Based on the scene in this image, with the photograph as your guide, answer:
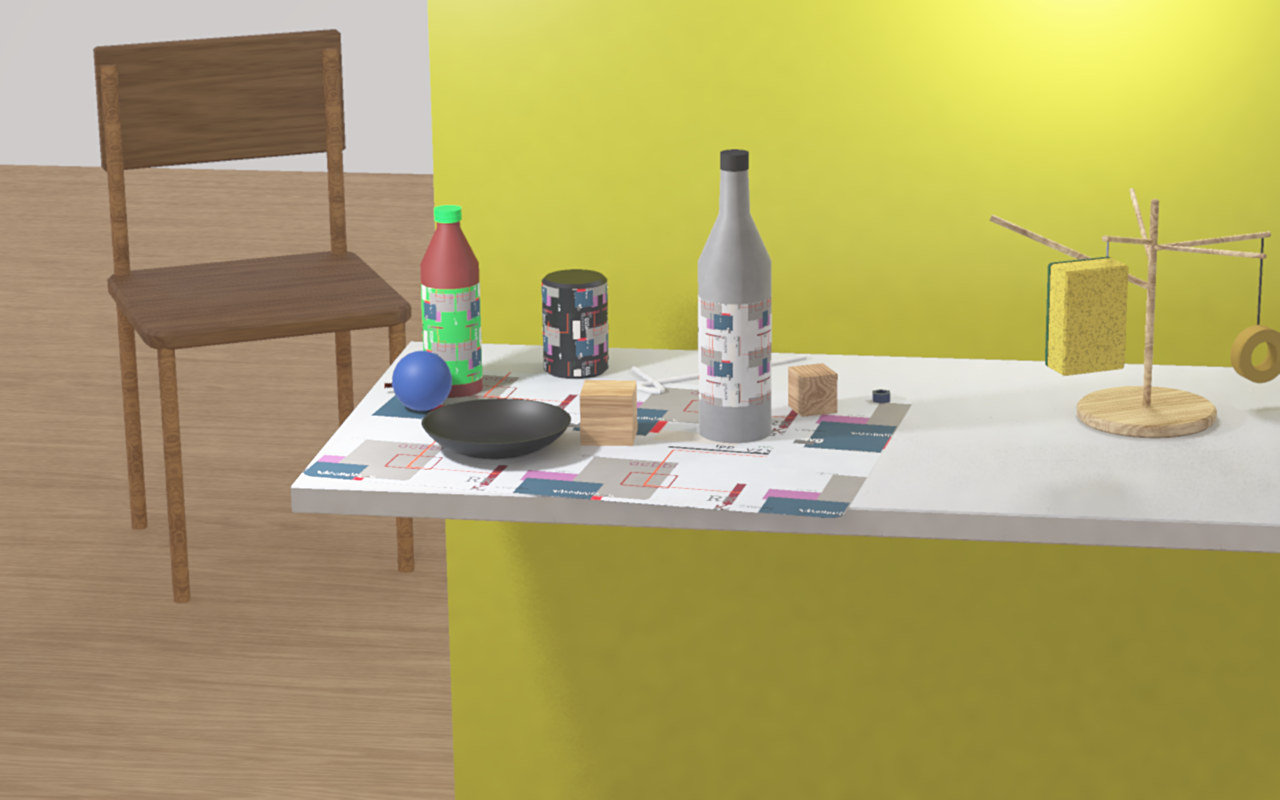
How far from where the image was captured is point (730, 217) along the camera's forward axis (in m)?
2.967

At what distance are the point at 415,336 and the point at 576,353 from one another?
3019 mm

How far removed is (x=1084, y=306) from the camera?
2.891 m

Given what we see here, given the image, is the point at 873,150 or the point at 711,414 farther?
the point at 873,150

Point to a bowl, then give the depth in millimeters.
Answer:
[496, 427], 3055 millimeters

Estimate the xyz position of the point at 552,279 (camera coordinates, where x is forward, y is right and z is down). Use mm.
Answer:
(3231, -98, -134)

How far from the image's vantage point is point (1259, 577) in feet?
11.568

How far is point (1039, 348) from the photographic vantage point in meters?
3.483

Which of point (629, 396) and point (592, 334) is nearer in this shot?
point (629, 396)

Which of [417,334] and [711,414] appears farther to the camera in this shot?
[417,334]

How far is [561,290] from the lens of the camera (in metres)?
3.211

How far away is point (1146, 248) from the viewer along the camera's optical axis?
10.006 feet

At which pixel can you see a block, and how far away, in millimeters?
(812, 389), 3094 millimeters

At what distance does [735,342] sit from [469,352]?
1.126 ft

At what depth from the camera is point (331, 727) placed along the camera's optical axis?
4.242 m

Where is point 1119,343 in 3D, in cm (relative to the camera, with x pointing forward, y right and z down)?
(291.7, 48.3, -5.7)

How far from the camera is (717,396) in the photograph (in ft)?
9.862

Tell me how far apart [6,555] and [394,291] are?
0.822m

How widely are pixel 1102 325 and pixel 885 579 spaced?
2.542 ft
